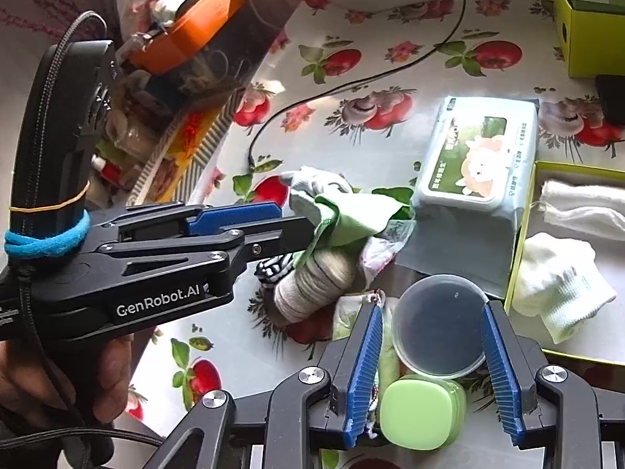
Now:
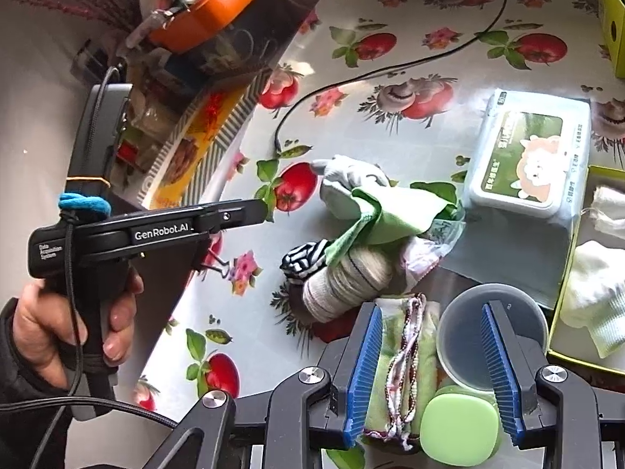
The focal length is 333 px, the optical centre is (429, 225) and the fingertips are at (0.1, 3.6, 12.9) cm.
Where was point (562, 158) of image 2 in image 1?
[505, 156]
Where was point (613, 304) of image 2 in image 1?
[561, 290]
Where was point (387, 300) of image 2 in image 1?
[350, 298]
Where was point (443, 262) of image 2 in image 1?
[398, 259]
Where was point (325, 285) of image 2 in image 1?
[293, 287]
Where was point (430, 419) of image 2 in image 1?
[388, 405]
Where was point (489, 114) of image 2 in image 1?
[438, 120]
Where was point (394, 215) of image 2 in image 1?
[351, 217]
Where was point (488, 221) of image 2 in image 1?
[437, 218]
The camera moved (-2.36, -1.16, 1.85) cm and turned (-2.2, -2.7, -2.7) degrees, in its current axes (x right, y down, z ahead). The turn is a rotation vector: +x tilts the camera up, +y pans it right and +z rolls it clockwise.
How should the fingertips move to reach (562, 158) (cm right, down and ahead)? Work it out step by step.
Same point in image 1: (505, 156)
Lens distortion: too large to triangulate
Depth by eye: about 22.1 cm
Right of the camera: about 9.5 cm
Down from the camera: about -4.8 cm
From the fingertips = (right, down, depth) - fingertips = (9.5, -4.8, 22.1) - (0.1, 3.6, 12.9) = (9.4, -8.4, 9.2) cm
Would the fingertips close on that exact spot? no
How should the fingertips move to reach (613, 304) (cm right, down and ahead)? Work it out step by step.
Same point in image 1: (561, 290)
Lens distortion: too large to triangulate
Depth by eye: about 19.5 cm
Right of the camera: about 12.4 cm
Down from the camera: about 5.3 cm
From the fingertips = (right, down, depth) - fingertips = (12.4, 5.3, 19.5) - (0.1, 3.6, 12.9) = (12.3, 1.7, 6.6) cm
Would the fingertips close on that exact spot? no
